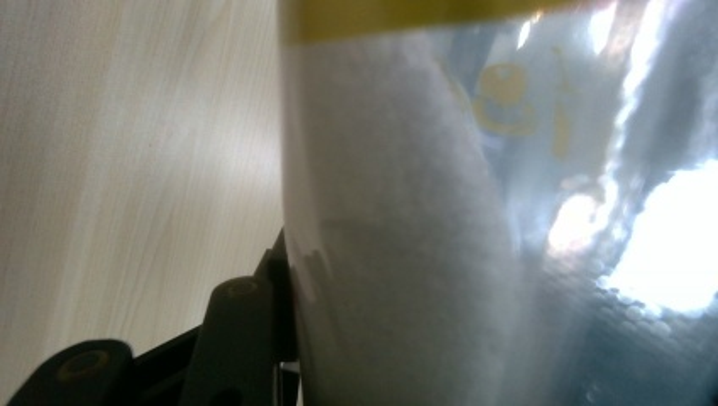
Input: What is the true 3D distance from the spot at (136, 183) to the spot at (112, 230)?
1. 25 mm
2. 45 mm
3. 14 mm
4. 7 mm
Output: 1.
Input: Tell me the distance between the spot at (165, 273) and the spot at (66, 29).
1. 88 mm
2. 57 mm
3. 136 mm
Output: 3.
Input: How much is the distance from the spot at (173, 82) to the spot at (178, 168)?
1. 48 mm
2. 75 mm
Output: 1.
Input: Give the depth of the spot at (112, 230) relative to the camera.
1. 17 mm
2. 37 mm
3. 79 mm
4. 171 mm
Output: 4.
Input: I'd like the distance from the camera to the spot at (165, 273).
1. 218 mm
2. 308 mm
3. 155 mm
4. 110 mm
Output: 1.
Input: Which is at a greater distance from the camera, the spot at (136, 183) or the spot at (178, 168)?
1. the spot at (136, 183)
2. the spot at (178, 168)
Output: 2.
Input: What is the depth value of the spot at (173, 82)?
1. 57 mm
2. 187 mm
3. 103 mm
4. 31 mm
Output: 2.
